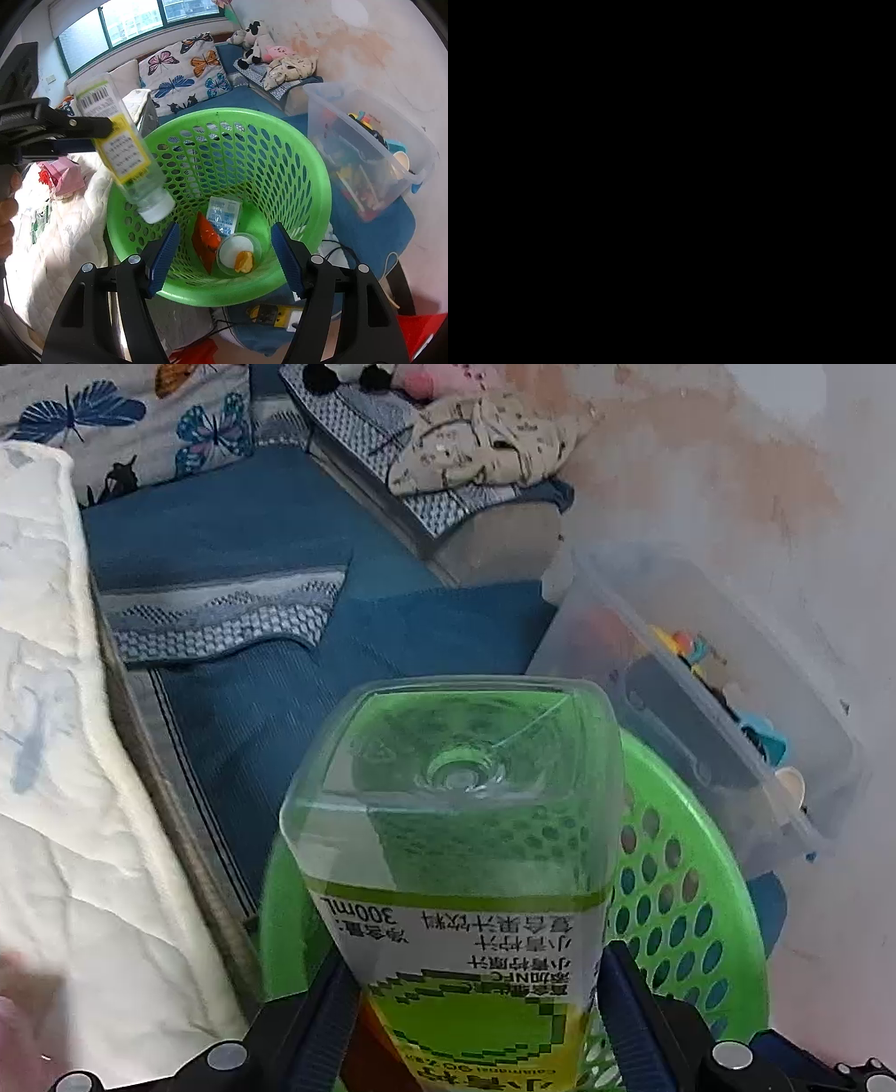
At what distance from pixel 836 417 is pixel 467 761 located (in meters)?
0.823

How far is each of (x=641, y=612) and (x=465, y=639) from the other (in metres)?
0.272

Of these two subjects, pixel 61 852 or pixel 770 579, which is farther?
pixel 770 579

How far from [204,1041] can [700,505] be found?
0.883 meters

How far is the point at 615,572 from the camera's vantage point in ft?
2.223

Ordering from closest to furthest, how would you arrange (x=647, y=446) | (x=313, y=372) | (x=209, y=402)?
1. (x=647, y=446)
2. (x=209, y=402)
3. (x=313, y=372)

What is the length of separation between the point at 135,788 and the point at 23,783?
0.051 m

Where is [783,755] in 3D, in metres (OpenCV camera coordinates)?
(0.467, 0.023, 0.662)

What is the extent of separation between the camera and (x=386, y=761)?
90mm

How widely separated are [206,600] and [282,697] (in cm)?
21.3

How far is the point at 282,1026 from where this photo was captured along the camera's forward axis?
0.267 feet

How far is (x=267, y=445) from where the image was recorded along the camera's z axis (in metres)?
1.047

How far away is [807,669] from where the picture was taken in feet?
2.224

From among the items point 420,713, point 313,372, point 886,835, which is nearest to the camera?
point 420,713

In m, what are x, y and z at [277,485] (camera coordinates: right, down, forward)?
(-0.327, -0.477, 0.950)

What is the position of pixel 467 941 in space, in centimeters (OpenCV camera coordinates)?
(0.3, 3.5, 8.6)

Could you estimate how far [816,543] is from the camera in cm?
61.6

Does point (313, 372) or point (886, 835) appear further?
point (313, 372)

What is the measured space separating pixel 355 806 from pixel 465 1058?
7.7 cm

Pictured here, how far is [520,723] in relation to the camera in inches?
3.65

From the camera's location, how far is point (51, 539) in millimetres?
251

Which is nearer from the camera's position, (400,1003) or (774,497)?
(400,1003)

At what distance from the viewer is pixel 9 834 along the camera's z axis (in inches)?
6.04
